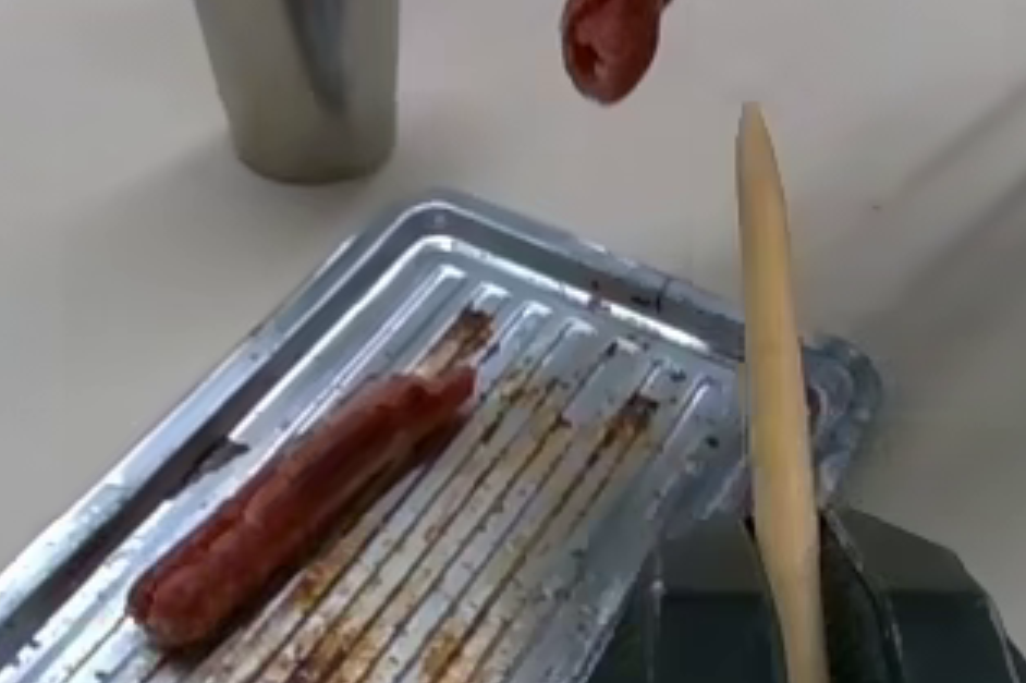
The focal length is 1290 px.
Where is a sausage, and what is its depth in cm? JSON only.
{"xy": [276, 517], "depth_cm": 27.0}
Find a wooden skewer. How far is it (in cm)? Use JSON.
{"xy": [782, 508], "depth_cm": 9.6}
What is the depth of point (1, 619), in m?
0.257
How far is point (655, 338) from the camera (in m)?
0.337
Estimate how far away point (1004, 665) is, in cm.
7.2
